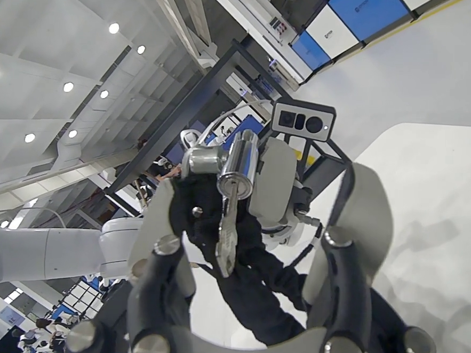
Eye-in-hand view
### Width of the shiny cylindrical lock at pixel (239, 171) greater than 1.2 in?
No.

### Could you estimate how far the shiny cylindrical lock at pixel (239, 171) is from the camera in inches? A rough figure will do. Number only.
5

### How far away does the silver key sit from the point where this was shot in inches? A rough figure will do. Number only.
5

